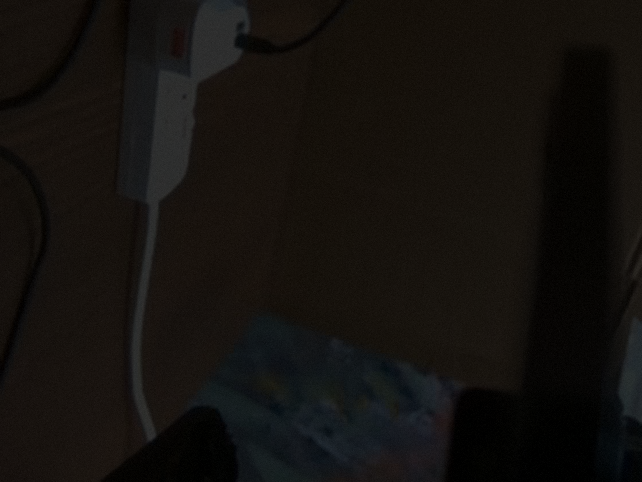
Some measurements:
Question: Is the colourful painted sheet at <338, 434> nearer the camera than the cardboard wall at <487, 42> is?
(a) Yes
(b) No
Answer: b

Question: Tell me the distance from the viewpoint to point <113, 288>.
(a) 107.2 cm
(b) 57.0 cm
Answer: b

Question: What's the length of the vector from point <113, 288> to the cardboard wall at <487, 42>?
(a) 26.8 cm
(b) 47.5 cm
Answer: b

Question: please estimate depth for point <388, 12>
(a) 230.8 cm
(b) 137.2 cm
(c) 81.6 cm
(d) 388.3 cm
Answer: c

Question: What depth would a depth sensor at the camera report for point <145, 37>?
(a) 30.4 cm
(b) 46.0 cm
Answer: b

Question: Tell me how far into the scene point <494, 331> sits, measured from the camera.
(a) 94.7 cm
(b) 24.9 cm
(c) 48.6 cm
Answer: a

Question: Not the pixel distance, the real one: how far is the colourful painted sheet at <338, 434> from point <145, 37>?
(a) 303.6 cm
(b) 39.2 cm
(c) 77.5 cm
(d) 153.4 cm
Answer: c

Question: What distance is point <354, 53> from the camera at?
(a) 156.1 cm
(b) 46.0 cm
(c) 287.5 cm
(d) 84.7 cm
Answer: d

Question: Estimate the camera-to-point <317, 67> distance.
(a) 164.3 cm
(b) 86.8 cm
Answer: b

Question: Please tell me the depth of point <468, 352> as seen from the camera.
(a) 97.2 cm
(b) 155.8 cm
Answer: a

